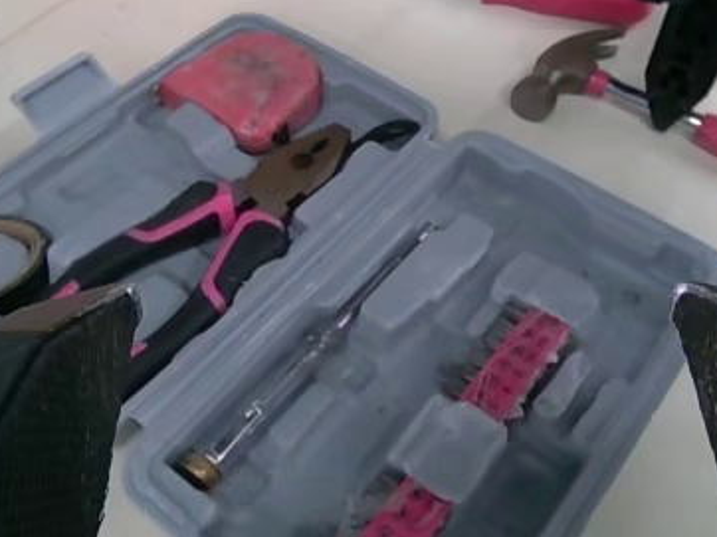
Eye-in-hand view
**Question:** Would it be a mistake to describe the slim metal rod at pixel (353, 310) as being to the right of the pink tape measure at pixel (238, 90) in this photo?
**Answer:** No.

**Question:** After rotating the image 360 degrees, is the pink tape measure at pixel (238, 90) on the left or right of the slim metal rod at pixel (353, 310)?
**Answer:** Left.

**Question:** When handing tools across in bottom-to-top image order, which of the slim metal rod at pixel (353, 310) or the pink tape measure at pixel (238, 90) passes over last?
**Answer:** The pink tape measure.

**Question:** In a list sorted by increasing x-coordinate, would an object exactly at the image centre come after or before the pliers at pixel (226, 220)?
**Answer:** After.

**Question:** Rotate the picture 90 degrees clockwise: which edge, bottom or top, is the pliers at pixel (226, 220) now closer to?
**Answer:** Top.

